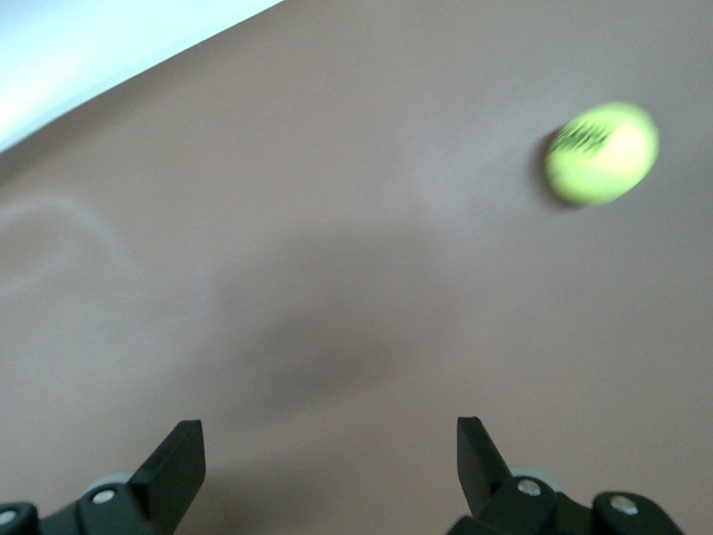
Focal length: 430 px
closer: the spot at <265, 157> or the spot at <191, 454> = the spot at <191, 454>
the ball depth = 11.7 inches
can see the tape = false
